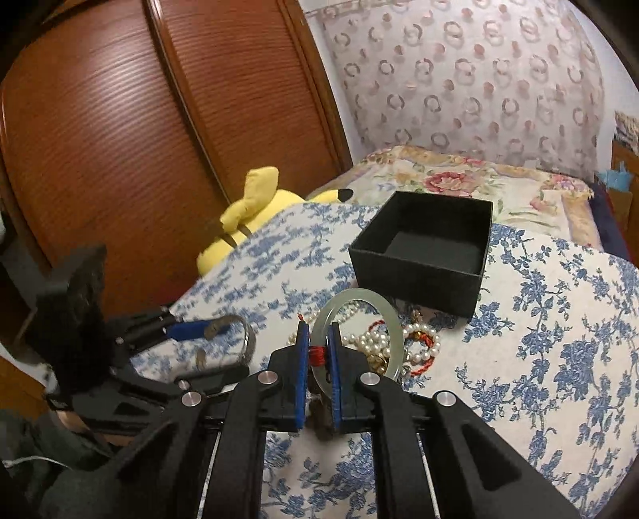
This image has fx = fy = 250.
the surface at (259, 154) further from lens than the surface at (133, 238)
yes

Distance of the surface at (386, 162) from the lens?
That's 1.20 m.

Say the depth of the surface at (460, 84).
The depth is 1.20 m.

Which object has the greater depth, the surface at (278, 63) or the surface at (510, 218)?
The surface at (278, 63), it's more distant.

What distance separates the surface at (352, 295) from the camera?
Around 0.14 m.

